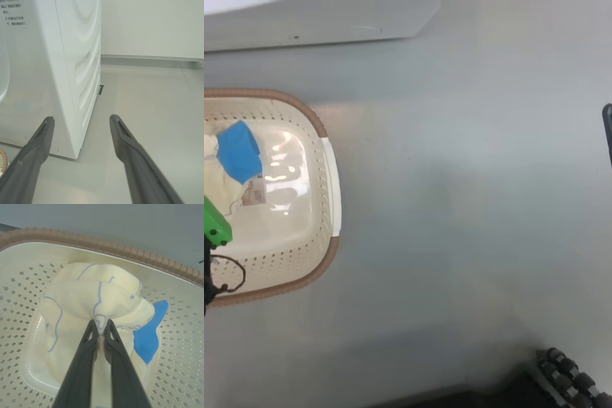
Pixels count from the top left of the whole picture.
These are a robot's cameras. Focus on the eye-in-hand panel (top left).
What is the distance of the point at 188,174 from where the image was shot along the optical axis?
46.3 cm

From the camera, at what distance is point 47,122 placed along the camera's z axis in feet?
0.308

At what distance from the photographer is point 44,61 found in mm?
202

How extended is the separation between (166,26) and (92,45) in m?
0.513

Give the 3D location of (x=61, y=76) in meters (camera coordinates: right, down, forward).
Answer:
(-0.073, -0.047, 0.247)

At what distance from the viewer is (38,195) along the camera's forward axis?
1.290 ft

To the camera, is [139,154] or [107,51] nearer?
[139,154]

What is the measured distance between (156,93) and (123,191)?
493 millimetres

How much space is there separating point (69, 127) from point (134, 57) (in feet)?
2.264

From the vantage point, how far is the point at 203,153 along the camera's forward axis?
519 millimetres

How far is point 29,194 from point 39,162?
0.017 m

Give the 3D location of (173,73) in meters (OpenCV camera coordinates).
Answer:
(0.412, -0.167, 0.876)

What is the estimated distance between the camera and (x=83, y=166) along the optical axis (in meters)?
0.463

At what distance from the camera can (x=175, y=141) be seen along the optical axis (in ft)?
1.799

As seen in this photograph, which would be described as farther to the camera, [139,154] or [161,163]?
[161,163]

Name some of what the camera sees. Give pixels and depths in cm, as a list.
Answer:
- washing machine [29,70]: 21.8 cm

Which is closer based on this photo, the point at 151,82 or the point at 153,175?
the point at 153,175

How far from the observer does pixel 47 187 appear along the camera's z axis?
41.1 centimetres
